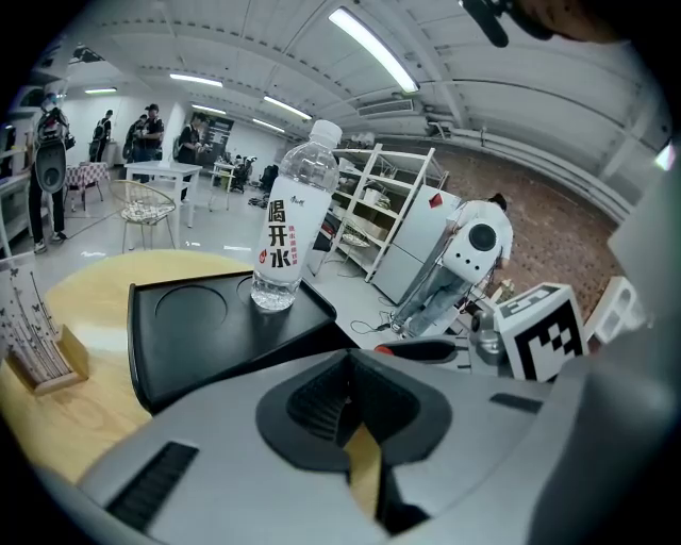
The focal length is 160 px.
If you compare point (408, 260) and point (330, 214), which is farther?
point (330, 214)

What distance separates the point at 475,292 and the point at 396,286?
93.2 cm

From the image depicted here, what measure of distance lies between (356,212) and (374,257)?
3.902 ft

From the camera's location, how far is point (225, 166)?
3506 mm

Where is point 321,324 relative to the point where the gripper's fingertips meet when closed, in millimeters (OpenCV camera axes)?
(-37, 22, 107)

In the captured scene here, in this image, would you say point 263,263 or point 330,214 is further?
point 330,214

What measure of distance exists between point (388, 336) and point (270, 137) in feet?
22.545

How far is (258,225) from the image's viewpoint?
261.0cm

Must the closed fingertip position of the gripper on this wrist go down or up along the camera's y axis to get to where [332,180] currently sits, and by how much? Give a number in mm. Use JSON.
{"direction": "up", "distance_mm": 143}

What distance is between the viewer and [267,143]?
14.882ft

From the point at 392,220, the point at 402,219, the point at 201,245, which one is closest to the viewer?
the point at 201,245

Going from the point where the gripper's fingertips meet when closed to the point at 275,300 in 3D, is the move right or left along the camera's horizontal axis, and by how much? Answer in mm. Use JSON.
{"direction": "left", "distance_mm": 94}

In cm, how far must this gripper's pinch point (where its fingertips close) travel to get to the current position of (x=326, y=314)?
13.2

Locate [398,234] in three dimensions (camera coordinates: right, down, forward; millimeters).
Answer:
(716, -457, 1976)

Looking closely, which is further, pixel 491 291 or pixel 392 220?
pixel 392 220

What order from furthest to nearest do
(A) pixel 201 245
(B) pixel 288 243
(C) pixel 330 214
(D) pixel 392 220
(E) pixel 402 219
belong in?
(C) pixel 330 214 > (D) pixel 392 220 > (E) pixel 402 219 > (A) pixel 201 245 > (B) pixel 288 243

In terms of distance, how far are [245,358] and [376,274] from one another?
2187mm

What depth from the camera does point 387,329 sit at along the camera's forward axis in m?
1.572

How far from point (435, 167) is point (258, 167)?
5.746 meters

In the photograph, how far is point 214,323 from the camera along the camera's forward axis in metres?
0.143

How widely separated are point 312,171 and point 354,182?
3.027 metres

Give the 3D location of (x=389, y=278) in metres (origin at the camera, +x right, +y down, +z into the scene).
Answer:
(0.628, 0.110, 2.086)

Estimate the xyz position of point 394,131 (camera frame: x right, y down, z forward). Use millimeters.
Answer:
(985, -2667, 2430)

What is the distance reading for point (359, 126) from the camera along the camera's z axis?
3242 millimetres

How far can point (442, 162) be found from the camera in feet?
6.602

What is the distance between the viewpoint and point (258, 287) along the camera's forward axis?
0.612ft

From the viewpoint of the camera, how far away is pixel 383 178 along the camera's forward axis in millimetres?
2122
